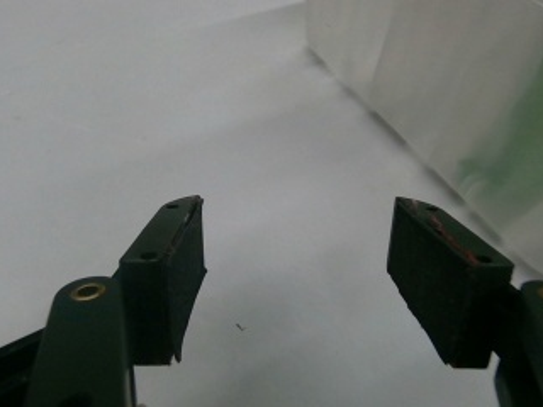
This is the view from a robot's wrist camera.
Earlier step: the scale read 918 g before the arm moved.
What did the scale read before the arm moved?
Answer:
918 g
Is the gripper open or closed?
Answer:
It is open
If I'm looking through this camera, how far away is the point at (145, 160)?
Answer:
It's roughly 0.198 metres from the lens.
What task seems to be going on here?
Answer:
Unclear, perhaps reaching near a translucent container
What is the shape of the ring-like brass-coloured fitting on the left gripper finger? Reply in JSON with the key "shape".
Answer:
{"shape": "round"}
